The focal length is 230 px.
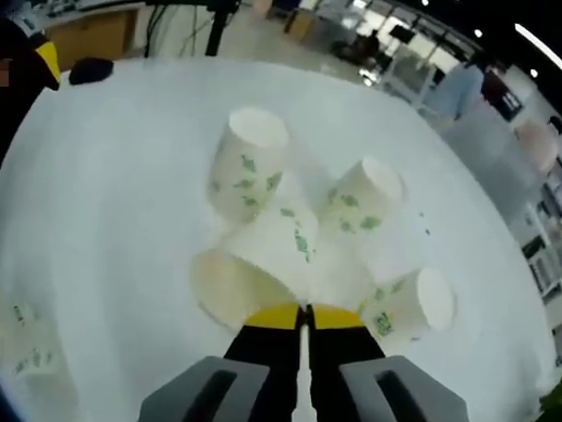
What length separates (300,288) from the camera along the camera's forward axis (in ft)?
0.400

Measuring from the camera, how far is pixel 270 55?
286.8cm

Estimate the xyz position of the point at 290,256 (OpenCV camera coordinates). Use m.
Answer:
(0.005, 0.026, 0.127)

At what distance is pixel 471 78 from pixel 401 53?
775 mm

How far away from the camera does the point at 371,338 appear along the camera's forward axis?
0.074m

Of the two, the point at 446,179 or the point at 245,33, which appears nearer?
the point at 446,179

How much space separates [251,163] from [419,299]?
14.6 cm

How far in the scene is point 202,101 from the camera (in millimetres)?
296

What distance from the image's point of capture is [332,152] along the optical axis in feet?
1.068

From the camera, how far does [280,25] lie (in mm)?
4306

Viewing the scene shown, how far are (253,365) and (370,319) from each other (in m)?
0.113

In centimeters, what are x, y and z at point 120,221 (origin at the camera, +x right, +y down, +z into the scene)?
(-13.8, 1.0, 16.2)

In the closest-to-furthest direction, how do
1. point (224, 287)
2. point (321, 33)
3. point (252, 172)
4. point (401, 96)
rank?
point (224, 287), point (252, 172), point (401, 96), point (321, 33)

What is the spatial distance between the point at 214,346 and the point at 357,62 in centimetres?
534.6

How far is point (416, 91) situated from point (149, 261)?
1979 mm

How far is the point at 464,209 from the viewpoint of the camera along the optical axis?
410 millimetres

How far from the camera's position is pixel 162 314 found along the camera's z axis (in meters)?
0.136

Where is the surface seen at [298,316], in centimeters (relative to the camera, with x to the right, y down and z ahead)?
(0.7, 4.9, 9.9)

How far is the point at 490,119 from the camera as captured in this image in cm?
55.1

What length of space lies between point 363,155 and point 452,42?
5.466m

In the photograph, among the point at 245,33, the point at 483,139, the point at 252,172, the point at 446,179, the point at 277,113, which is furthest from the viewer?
the point at 245,33

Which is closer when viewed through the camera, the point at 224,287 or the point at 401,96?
the point at 224,287

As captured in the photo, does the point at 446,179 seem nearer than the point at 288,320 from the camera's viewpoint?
No
